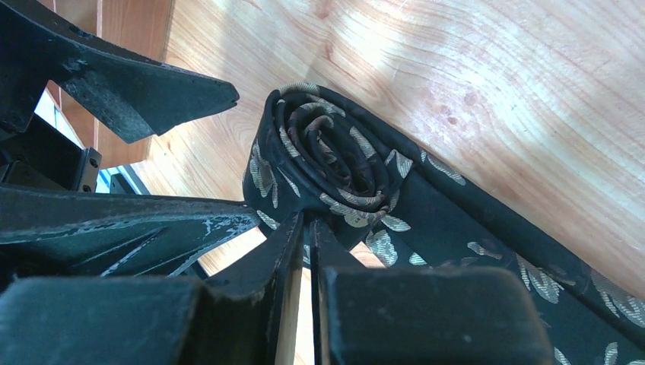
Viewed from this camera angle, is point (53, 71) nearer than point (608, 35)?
No

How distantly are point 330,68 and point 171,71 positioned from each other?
3.35 inches

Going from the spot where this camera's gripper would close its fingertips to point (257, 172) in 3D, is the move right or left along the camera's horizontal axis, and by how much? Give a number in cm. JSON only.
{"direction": "left", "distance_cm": 2.4}

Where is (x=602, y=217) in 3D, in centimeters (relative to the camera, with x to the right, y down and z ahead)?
(10.5, 1.4, 12.0)

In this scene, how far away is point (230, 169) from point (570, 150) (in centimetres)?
21.7

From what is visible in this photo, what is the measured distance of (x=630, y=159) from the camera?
0.11 m

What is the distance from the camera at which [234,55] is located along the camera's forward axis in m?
0.23

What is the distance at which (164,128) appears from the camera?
0.20 meters

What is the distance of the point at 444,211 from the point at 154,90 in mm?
162

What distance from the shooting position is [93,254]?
0.12m

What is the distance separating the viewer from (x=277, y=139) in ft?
0.47

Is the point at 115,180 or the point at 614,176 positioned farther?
the point at 115,180

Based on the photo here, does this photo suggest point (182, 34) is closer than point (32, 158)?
No

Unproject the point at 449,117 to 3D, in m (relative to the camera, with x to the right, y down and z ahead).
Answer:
(0.058, -0.028, 0.146)

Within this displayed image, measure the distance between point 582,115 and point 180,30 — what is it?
265 mm

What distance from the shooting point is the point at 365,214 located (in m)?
0.14

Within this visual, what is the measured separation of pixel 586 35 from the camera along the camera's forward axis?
11.1 centimetres

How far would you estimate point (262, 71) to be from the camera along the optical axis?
0.695ft

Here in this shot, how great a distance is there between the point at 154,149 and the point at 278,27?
0.706ft

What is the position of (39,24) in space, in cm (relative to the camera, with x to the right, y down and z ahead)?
(-12.2, -6.8, 14.1)

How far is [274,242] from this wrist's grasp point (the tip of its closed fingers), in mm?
45

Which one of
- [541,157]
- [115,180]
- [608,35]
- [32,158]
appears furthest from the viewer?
[115,180]

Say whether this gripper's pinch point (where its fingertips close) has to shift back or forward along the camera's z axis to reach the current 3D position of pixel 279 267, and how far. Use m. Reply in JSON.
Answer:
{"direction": "back", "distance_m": 0.063}

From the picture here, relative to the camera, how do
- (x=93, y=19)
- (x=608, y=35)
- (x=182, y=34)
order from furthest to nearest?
(x=93, y=19) > (x=182, y=34) > (x=608, y=35)

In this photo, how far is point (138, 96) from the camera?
17.8cm

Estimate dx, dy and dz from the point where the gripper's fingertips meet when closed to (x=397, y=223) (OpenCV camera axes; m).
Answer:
(0.044, 0.003, 0.011)

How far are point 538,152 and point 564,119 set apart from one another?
0.01 m
